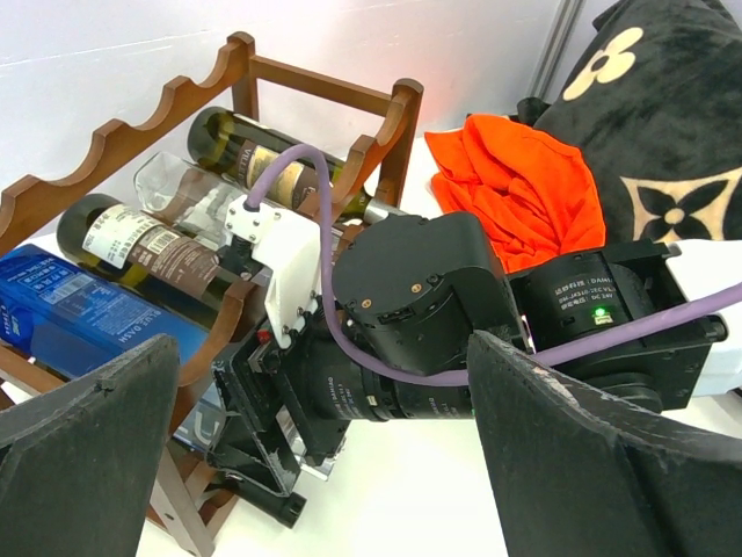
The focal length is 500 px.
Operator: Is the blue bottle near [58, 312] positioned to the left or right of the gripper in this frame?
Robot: left
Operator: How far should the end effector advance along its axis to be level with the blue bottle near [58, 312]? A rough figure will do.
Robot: around 14 centimeters
